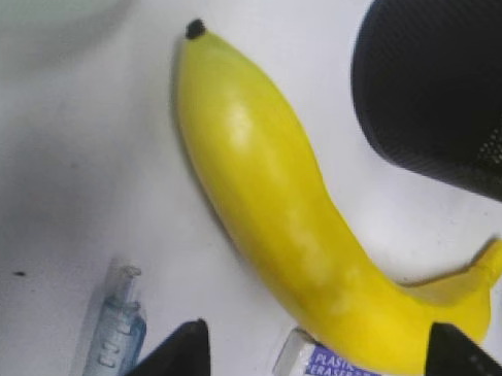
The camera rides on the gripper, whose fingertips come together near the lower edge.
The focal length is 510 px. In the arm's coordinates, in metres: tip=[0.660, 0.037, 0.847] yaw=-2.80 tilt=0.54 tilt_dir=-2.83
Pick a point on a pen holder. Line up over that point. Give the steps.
Pen holder: at (492, 88)
Where the gripper would land: (210, 249)
Error right in the image ≈ 0.053 m
Error up in the image ≈ 0.059 m
Image right, in the arm's axes = (cos(yaw), sin(yaw)) = (cos(-2.80), sin(-2.80)) = (-0.942, -0.335)
Image up, in the arm's axes = (-sin(yaw), cos(yaw)) = (0.335, -0.942)
Move = error right × image right + error up × image up = 0.053 × (-0.942, -0.335) + 0.059 × (0.335, -0.942) = (-0.030, -0.073) m
Target = tip + move = (0.660, 0.037) + (-0.030, -0.073) = (0.630, -0.036) m
Distance to move = √((-0.030)² + (-0.073)²) = 0.079 m
Lined up before moving (within 0.02 m)? 0.079 ≥ 0.02, so no
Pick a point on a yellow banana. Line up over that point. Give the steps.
Yellow banana: at (287, 232)
Where the gripper would land: (210, 249)
Error right in the image ≈ 0.014 m
Error up in the image ≈ 0.015 m
Image right, in the arm's axes = (cos(yaw), sin(yaw)) = (cos(-2.80), sin(-2.80)) = (-0.942, -0.335)
Image up, in the arm's axes = (-sin(yaw), cos(yaw)) = (0.335, -0.942)
Move = error right × image right + error up × image up = 0.014 × (-0.942, -0.335) + 0.015 × (0.335, -0.942) = (-0.008, -0.019) m
Target = tip + move = (0.660, 0.037) + (-0.008, -0.019) = (0.652, 0.018) m
Distance to move = √((-0.008)² + (-0.019)²) = 0.021 m
Lined up before moving (within 0.02 m)? 0.021 ≥ 0.02, so no
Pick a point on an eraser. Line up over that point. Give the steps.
Eraser: at (327, 369)
Where the gripper would land: (210, 249)
Error right in the image ≈ 0.042 m
Error up in the image ≈ -0.060 m
Image right, in the arm's axes = (cos(yaw), sin(yaw)) = (cos(-2.80), sin(-2.80)) = (-0.942, -0.335)
Image up, in the arm's axes = (-sin(yaw), cos(yaw)) = (0.335, -0.942)
Move = error right × image right + error up × image up = 0.042 × (-0.942, -0.335) + (-0.060) × (0.335, -0.942) = (-0.060, 0.042) m
Target = tip + move = (0.660, 0.037) + (-0.060, 0.042) = (0.600, 0.079) m
Distance to move = √((-0.060)² + 0.042²) = 0.073 m
Lined up before moving (within 0.02 m)? 0.073 ≥ 0.02, so no
